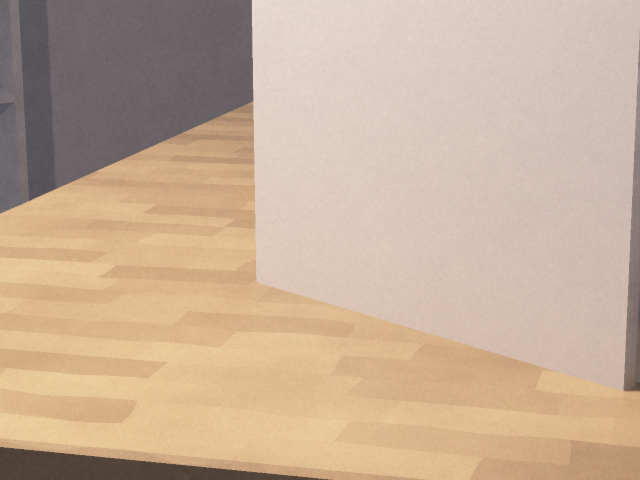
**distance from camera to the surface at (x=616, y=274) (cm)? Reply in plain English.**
That's 47.5 cm.

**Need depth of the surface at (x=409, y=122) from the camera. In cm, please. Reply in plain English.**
Close to 53.5 cm.

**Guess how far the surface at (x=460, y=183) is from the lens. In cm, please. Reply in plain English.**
52.1 cm.

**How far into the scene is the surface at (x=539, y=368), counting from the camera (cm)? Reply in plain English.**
It's 50.4 cm away.

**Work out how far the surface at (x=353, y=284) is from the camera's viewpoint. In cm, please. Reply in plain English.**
It's about 57.3 cm away.

